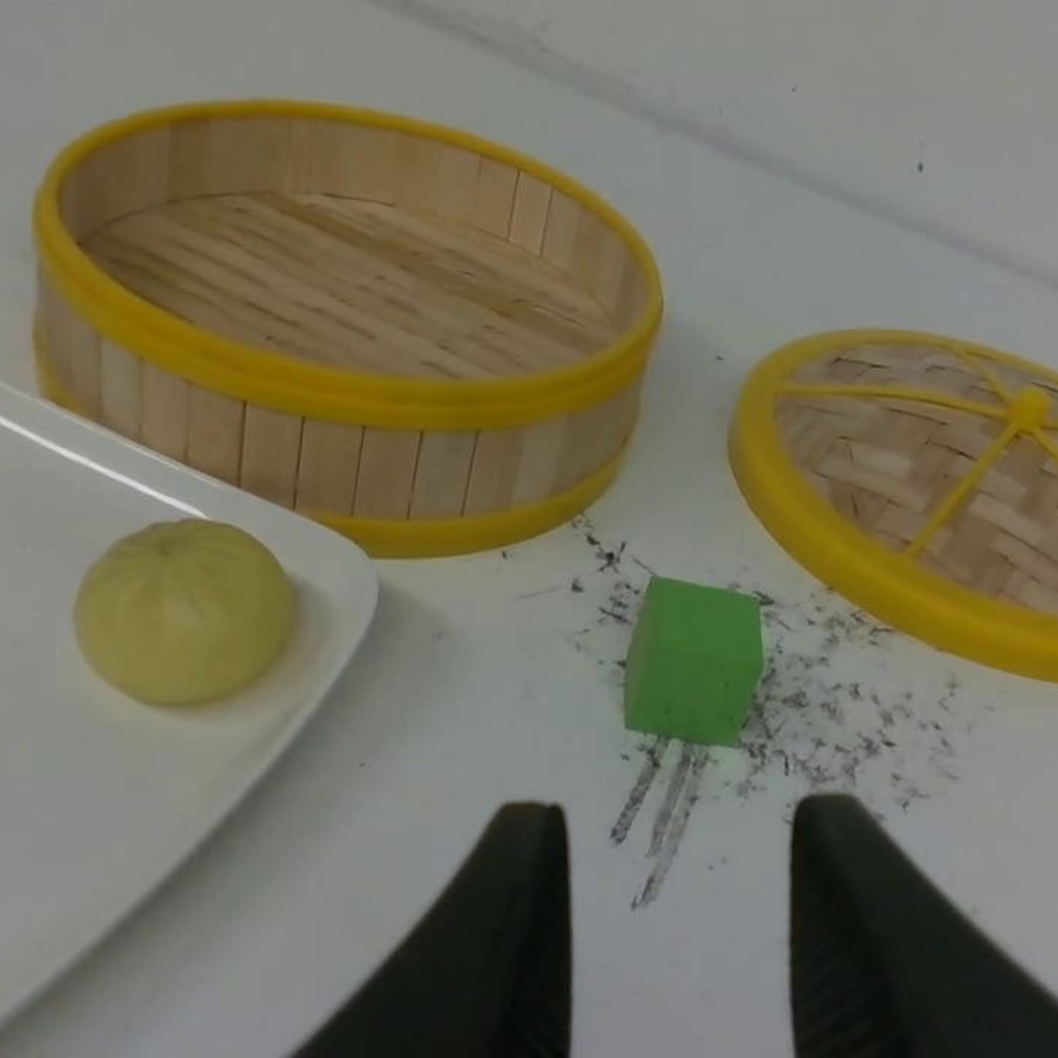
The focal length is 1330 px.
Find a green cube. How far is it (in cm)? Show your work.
Location: (695, 657)
Endpoints: (679, 739), (710, 586)
Span in the image = sqrt((710 - 679)^2 + (739 - 586)^2) = 156 px
Physical span ≈ 4.7 cm
Depth = focal length * physical span / span in the image = 1330 * 4.7 / 156 = 40.1 cm
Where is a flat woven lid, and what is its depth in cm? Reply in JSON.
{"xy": [997, 500], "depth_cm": 49.9}
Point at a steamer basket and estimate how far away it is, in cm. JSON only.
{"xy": [347, 316], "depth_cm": 50.7}
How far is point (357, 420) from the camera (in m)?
0.41
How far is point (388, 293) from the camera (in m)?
0.53
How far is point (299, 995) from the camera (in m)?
0.31
